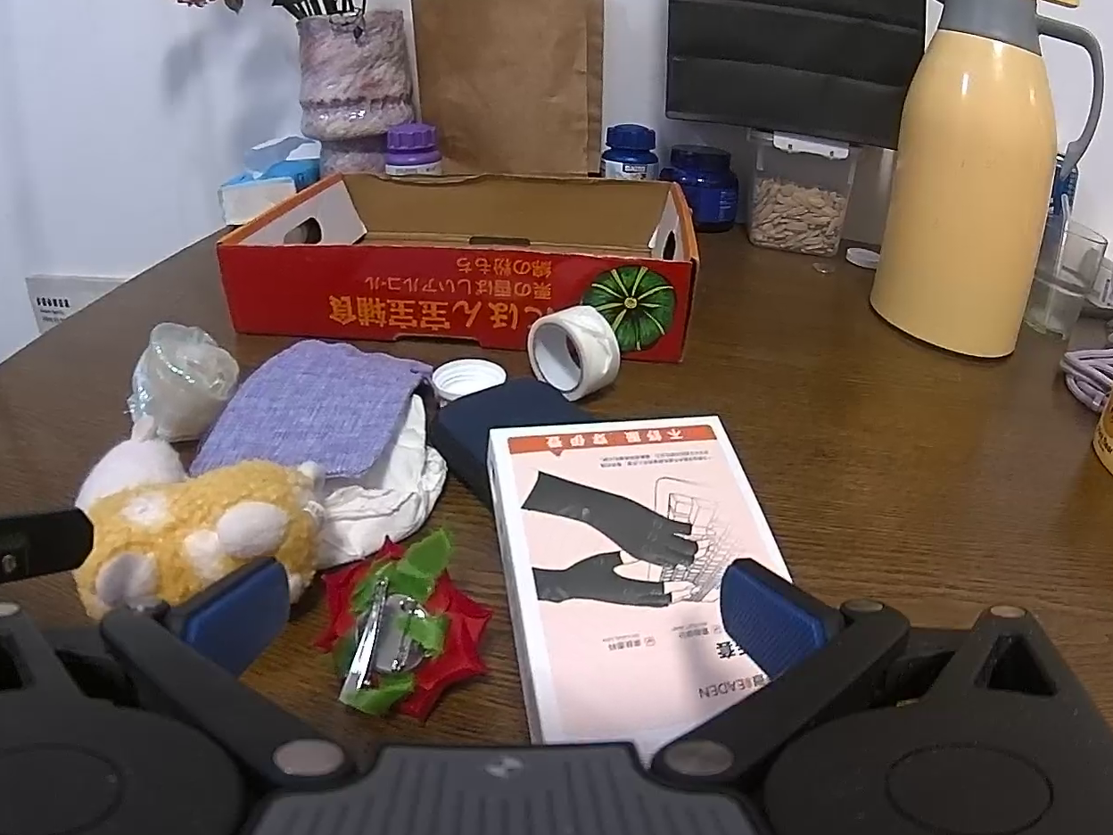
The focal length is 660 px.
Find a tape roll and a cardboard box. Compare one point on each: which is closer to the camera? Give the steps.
Tape roll: at (566, 332), depth ≈ 35.6 cm
Cardboard box: at (363, 255), depth ≈ 41.3 cm
Compare the depths: 35.6 < 41.3
Closer: tape roll
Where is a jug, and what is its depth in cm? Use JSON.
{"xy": [973, 179], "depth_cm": 37.3}
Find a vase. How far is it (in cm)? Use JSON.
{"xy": [353, 58], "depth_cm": 63.2}
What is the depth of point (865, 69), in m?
0.498
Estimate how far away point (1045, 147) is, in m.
0.339
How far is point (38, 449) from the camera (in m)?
0.343
